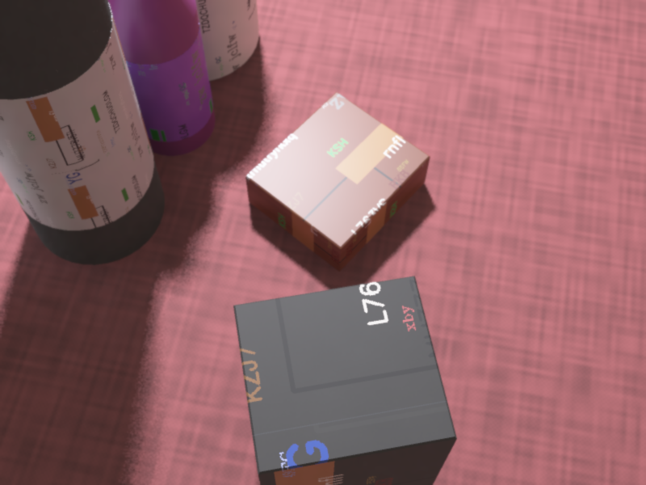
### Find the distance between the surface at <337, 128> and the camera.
49.8 cm.

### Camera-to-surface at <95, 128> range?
39.1 cm.

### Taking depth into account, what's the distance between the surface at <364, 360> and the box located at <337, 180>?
17.4 cm.

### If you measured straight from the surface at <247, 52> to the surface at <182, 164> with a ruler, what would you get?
8.5 cm.

